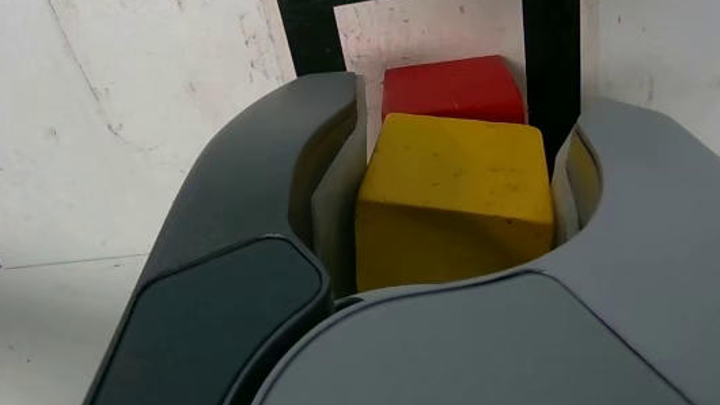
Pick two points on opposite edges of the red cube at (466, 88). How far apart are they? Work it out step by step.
Physical span ≈ 4.2 cm
Opposite edges: (385, 85), (518, 90)
Span in the image = √((518 - 385)² + (90 - 85)²) = 133 px
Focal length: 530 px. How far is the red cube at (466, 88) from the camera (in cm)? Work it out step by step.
Depth = focal length × physical span / span in the image = 530 × 4.2 / 133 = 16.7 cm
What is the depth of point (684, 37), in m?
0.176
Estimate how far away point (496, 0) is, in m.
0.176
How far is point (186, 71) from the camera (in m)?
0.196
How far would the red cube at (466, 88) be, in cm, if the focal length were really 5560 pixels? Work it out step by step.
Depth = focal length × physical span / span in the image = 5560 × 4.2 / 133 = 175.6 cm
